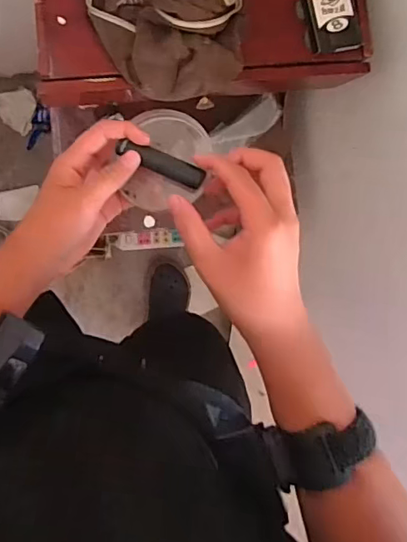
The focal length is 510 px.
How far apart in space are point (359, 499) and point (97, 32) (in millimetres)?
509

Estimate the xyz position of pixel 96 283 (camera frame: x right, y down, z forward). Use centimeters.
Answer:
(-26.5, 2.5, 128.1)

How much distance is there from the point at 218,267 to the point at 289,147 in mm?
597

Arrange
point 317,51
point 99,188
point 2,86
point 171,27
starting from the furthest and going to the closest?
1. point 2,86
2. point 317,51
3. point 171,27
4. point 99,188

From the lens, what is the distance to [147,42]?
1.794ft

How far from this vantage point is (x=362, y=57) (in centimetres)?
63.7

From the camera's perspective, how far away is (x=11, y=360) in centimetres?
35.9

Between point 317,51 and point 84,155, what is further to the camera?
point 317,51

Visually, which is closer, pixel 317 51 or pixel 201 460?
pixel 201 460

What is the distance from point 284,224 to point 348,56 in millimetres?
368

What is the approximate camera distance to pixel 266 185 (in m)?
0.40

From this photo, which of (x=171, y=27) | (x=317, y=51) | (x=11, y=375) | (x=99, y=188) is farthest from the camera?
(x=317, y=51)

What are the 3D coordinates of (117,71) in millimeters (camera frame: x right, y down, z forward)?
(-102, -238, 577)

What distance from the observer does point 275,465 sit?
1.308 ft

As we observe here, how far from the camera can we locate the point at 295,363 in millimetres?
385

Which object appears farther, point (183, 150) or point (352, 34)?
point (352, 34)

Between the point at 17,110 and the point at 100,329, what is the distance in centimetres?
57.5

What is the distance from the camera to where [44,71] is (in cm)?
55.7

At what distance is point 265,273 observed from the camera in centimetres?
37.9

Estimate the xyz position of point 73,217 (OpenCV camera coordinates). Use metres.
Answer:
(-0.103, -0.043, 0.400)

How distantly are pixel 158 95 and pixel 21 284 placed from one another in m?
0.29

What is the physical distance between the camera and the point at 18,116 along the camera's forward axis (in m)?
1.18
